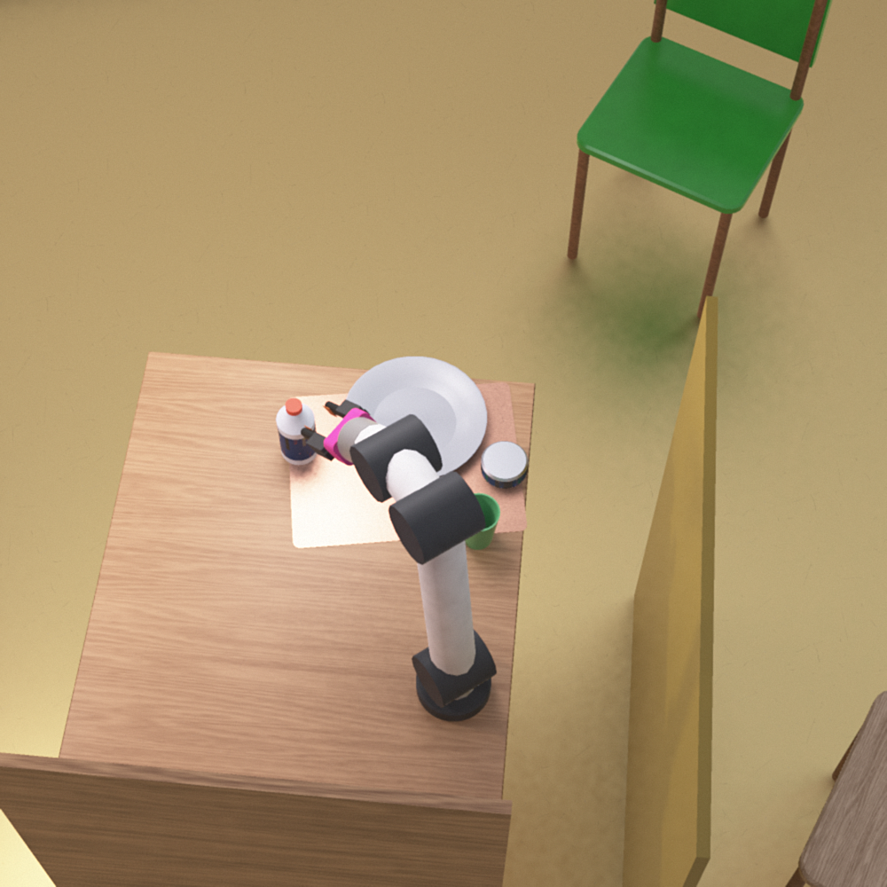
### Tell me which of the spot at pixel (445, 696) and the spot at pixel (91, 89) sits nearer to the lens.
the spot at pixel (445, 696)

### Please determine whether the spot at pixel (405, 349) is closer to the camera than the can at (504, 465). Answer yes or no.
no

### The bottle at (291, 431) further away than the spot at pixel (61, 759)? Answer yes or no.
yes

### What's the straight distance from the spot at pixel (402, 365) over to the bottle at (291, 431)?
29 cm

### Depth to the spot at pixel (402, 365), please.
311 cm

